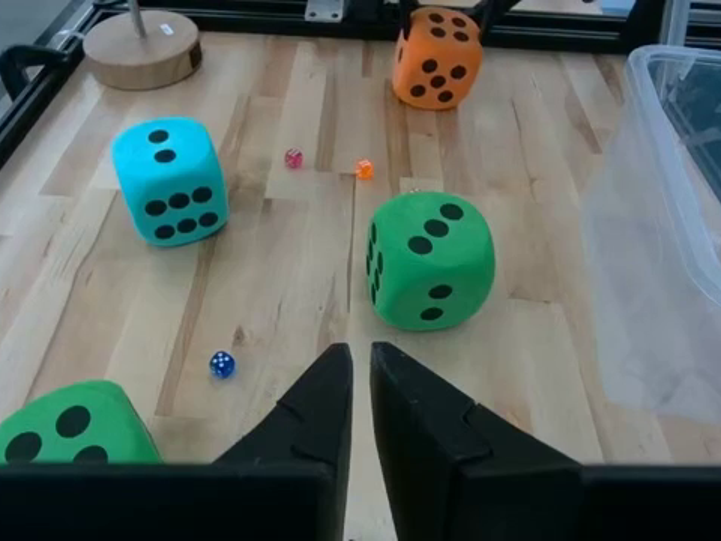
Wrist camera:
Q: fingertip offset to the teal die near column 165, row 157 in gripper frame?
1. right: 13.3 cm / up: 1.1 cm / forward: 29.8 cm
2. left: 13.3 cm / up: 1.1 cm / forward: 29.8 cm
2.

What's the spacing between the jaw tips and the central green die near column 428, row 233?
1. 24.3 cm
2. 12.0 cm
1.

How far should the end effector advance along its axis to be level with the bright green die near column 78, row 426?
1. 11.0 cm
2. 31.0 cm
3. 18.5 cm
1.

Move the jaws to point at the bright green die near column 78, row 426: how far each way?
1. left: 13.4 cm / up: 10.3 cm
2. right: 13.4 cm / up: 10.3 cm
3. left: 13.4 cm / down: 10.3 cm
4. right: 13.4 cm / down: 10.3 cm
3.

